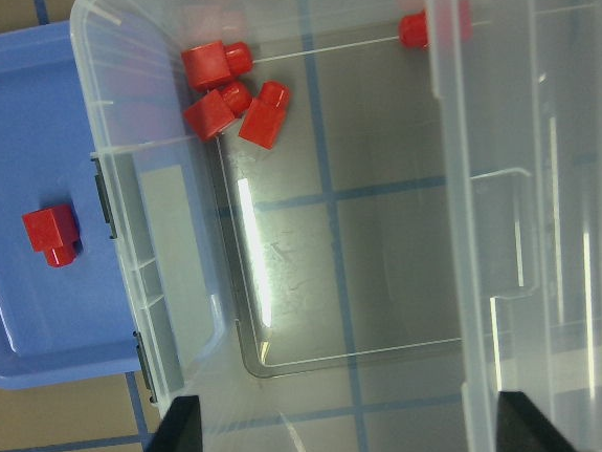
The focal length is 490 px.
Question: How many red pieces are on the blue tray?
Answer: Just one.

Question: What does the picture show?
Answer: A clear plastic bin with red block-like pieces in it stands beside a blue tray holding another red piece, seen from above.

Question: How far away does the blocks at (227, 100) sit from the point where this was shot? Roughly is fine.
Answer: 0.42 metres

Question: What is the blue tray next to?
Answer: The blue tray is next to the clear plastic bin.

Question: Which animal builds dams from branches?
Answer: The beaver.

